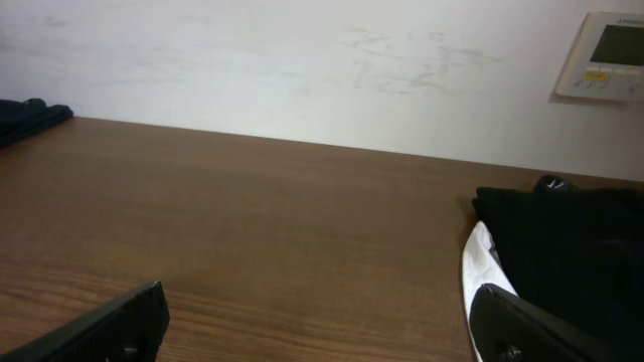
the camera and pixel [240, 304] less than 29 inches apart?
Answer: Yes.
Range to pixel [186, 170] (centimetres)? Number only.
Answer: 50.1
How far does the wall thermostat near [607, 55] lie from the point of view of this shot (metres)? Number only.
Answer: 0.492
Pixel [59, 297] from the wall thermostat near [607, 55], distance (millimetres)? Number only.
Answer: 759
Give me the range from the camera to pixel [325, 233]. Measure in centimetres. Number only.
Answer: 39.1
